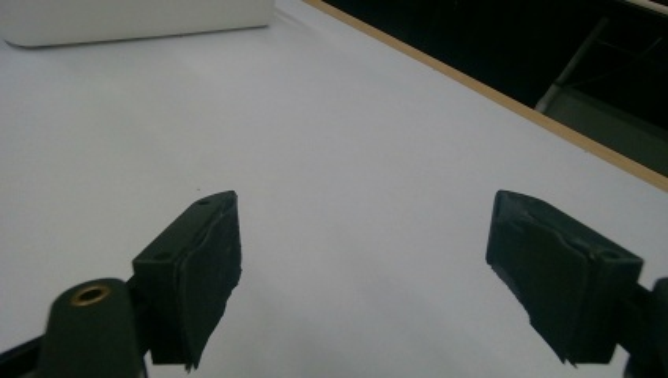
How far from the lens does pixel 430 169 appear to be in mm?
282

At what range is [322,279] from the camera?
185 mm

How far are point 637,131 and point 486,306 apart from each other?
1.60 metres

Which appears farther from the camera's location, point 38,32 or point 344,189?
point 38,32

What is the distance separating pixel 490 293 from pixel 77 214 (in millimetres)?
234

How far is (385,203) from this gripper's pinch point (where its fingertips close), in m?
0.13

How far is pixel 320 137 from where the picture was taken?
280 millimetres

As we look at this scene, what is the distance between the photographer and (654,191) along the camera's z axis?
13.09 inches

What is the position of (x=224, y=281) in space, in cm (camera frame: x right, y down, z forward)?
(-2.7, 2.3, 8.5)

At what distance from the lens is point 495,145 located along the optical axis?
334mm

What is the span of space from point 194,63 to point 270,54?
0.281 ft

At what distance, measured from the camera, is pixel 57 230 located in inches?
6.75

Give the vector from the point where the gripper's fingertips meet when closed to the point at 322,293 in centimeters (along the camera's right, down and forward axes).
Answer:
(-1.5, 4.8, 6.6)

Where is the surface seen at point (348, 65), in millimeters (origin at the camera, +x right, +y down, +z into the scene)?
(18, -144, 398)

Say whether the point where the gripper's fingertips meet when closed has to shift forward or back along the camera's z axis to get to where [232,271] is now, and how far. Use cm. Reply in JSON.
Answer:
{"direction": "back", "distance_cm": 2.3}

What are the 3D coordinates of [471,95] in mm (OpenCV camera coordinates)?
(167, -113, 411)

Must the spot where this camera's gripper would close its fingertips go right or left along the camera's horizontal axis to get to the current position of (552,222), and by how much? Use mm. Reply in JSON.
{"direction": "right", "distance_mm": 39}

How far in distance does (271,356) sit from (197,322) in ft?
0.31

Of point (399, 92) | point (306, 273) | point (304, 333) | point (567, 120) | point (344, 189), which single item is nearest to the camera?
point (304, 333)

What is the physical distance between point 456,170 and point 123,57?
308mm

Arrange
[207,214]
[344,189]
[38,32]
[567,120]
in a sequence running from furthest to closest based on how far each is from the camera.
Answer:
1. [567,120]
2. [38,32]
3. [344,189]
4. [207,214]

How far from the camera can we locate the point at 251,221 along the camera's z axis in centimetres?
20.2

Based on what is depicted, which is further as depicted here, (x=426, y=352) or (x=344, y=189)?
(x=344, y=189)

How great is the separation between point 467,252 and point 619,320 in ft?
0.53

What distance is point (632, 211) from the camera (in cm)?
29.8

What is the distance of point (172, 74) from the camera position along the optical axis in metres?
0.30

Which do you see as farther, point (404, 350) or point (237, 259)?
point (404, 350)
